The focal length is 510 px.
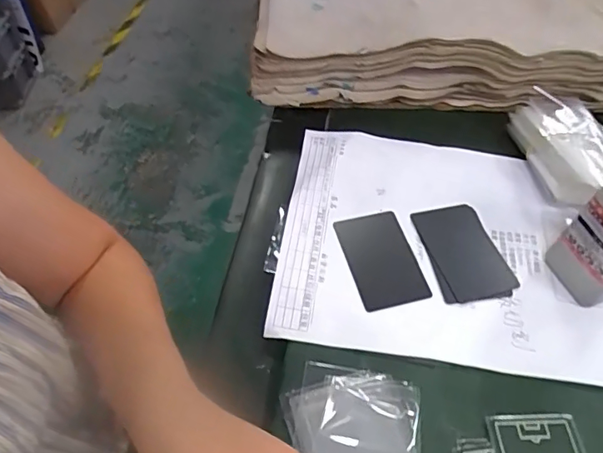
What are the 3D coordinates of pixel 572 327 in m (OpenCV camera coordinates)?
(0.199, 0.074, 0.372)

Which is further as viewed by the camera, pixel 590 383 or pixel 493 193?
pixel 493 193

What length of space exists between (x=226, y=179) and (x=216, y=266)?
29.6cm

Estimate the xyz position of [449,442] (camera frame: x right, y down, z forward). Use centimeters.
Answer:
(9.3, 13.6, 31.8)

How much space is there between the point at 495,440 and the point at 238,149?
138.3cm

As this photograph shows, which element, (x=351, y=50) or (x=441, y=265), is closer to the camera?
(x=441, y=265)

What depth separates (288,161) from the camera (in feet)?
1.590

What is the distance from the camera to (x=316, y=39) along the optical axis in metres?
0.472

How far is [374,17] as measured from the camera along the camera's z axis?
19.42 inches

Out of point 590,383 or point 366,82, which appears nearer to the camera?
point 590,383

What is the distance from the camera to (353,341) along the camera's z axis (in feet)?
1.174

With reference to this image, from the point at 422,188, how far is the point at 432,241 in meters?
0.053

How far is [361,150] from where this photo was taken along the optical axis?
1.545ft

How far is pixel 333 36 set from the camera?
18.65 inches

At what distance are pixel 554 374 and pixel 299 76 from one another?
0.329 meters

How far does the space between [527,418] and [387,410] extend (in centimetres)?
9.3

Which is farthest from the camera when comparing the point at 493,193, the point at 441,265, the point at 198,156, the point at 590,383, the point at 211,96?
the point at 211,96

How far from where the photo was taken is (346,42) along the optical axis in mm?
464

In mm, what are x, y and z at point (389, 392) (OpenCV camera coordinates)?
(57, 108, 329)

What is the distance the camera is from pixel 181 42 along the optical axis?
6.196 ft

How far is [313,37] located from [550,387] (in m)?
0.351

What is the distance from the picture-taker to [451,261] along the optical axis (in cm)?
40.1

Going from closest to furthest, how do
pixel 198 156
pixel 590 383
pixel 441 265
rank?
pixel 590 383 < pixel 441 265 < pixel 198 156
